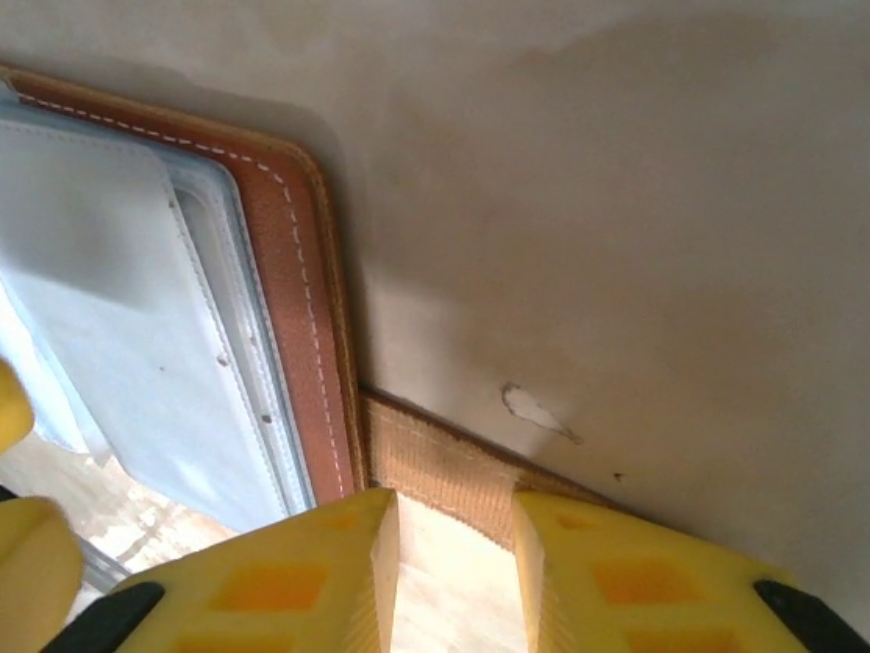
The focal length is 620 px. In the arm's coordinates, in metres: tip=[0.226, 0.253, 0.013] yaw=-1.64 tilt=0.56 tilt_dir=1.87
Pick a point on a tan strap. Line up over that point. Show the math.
Tan strap: at (433, 458)
Spot straight below the gripper: (473, 496)
Error right in the picture ≈ -0.007 m
Error up in the picture ≈ 0.006 m
Picture right, in the arm's axes = (cos(yaw), sin(yaw)) = (cos(-1.64), sin(-1.64)) = (-0.069, -0.998)
Picture up, in the arm's axes = (-sin(yaw), cos(yaw)) = (0.998, -0.069)
Move = error right × picture right + error up × picture up = -0.007 × (-0.069, -0.998) + 0.006 × (0.998, -0.069) = (0.006, 0.007) m
New position = tip + move = (0.226, 0.253) + (0.006, 0.007) = (0.232, 0.260) m
Distance to move = √(0.006² + 0.007²) = 0.009 m
Already lined up (within 0.02 m)? 0.009 < 0.02, so yes
